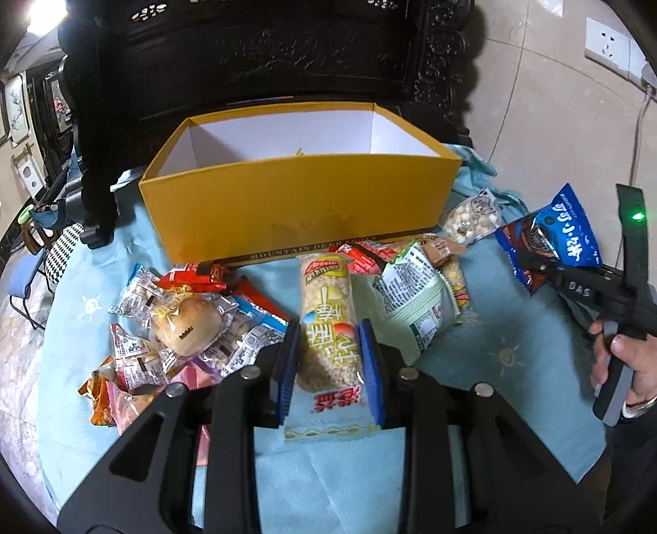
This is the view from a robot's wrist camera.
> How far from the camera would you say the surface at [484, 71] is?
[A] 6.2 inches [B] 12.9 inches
B
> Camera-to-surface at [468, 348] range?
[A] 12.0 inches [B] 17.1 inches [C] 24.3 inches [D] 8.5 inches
D
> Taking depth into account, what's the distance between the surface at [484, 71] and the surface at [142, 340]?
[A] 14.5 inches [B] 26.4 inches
B
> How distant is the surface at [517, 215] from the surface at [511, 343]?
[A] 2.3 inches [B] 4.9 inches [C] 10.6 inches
C
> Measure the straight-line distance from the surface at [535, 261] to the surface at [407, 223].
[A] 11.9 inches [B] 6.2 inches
B
